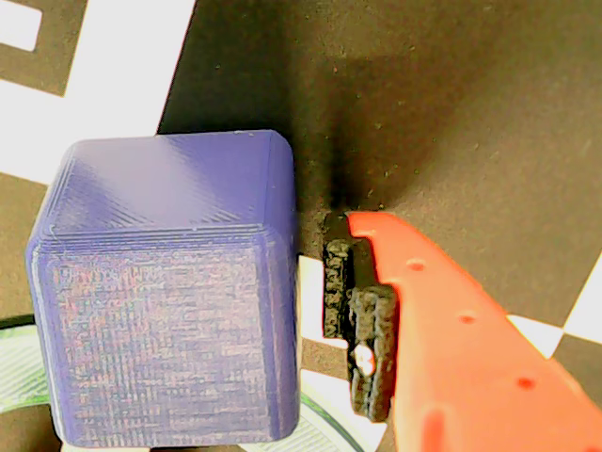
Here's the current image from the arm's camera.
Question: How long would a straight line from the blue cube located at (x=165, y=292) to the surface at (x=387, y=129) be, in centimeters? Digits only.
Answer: 5.3

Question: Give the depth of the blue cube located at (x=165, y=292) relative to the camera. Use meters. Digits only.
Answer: 0.086

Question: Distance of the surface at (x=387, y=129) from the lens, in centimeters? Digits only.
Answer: 11.5

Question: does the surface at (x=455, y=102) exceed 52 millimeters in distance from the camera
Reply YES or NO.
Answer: YES

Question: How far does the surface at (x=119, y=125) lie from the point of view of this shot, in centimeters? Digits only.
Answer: 11.7

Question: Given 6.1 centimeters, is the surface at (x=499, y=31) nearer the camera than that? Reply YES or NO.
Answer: NO

